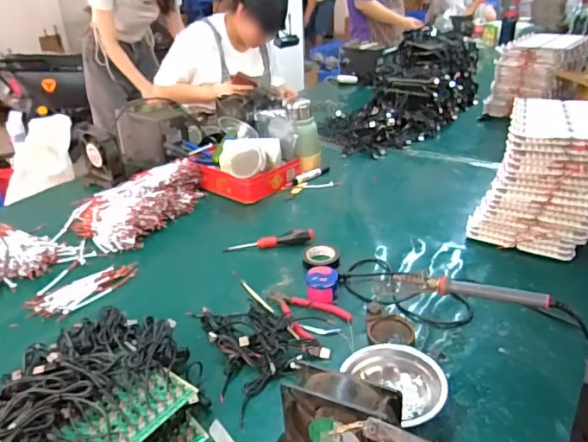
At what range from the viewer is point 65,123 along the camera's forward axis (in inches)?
74.05

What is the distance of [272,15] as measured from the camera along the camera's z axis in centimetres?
166.0

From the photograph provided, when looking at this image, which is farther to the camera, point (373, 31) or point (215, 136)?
point (373, 31)

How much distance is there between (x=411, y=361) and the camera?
617 millimetres

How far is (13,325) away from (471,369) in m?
0.718

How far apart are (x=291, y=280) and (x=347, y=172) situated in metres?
0.482

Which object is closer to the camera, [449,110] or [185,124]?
[185,124]

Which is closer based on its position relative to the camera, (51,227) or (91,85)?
(51,227)

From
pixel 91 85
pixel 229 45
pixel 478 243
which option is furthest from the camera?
pixel 91 85

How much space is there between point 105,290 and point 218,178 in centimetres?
40.8

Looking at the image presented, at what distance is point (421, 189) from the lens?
3.775ft

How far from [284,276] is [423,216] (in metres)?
0.341

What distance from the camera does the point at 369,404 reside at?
48.4cm

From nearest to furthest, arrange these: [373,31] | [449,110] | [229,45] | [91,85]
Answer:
[449,110], [229,45], [91,85], [373,31]

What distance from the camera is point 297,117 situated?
3.966ft

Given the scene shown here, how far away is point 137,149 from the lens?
53.50 inches

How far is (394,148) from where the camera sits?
138.6cm

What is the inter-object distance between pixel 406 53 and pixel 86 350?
159.2 cm

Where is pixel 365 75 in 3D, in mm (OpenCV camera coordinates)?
(311, -627, 2083)

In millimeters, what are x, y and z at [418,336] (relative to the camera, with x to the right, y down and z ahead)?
(184, 170, 714)

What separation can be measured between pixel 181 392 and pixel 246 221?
53.4 cm

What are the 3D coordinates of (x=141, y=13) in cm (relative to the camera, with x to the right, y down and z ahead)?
(-66.0, -89.9, 209.3)

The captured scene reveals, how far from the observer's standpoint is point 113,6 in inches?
78.09
